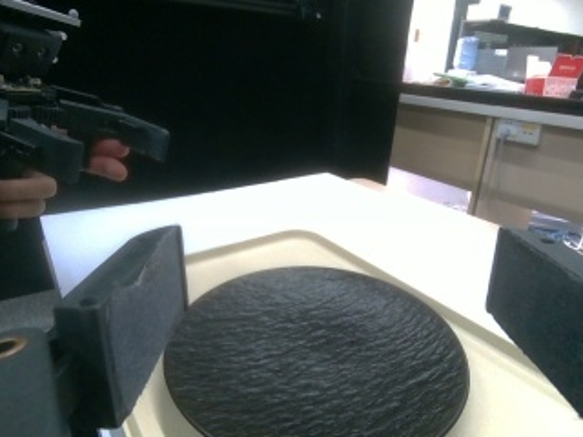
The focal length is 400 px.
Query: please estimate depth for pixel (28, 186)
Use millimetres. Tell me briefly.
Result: Maybe 283 mm.
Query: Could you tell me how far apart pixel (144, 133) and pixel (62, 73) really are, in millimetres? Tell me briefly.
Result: It comes to 798 mm.
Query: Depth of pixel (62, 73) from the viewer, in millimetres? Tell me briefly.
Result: Somewhere near 921 mm.
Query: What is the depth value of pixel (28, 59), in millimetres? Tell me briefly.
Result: 257 mm from the camera.
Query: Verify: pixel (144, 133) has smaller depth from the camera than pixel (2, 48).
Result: no
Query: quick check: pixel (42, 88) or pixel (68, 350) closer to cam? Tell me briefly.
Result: Pixel (68, 350) is in front.
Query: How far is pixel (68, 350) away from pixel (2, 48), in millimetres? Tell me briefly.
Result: Just about 257 mm.
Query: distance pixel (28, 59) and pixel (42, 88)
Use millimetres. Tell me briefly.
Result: They're about 20 mm apart.
